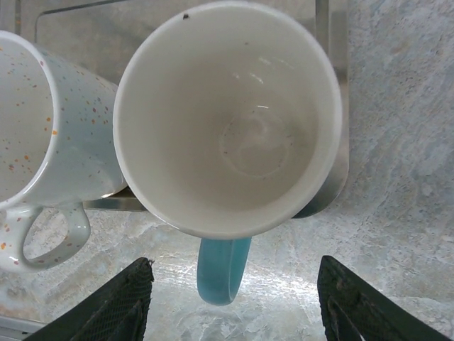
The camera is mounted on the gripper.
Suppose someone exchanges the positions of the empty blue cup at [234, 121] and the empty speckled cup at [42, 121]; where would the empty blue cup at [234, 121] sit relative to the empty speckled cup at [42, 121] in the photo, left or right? left
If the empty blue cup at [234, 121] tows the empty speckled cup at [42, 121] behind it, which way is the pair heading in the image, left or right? right
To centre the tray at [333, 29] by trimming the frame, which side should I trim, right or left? left
